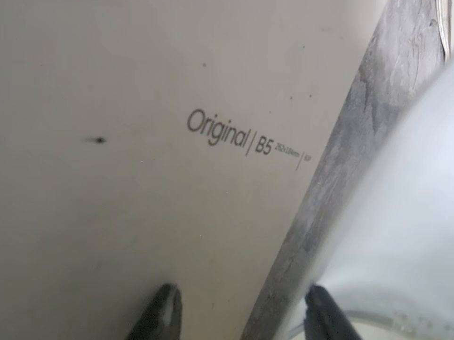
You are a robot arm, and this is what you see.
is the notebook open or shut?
It looks shut, with its printed cover facing the camera.
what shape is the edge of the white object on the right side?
It has a smooth, curved edge.
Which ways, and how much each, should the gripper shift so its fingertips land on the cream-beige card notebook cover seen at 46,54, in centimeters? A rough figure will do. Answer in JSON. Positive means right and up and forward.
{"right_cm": -3, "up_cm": 7, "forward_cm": -1}
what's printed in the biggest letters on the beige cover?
The word "Original"
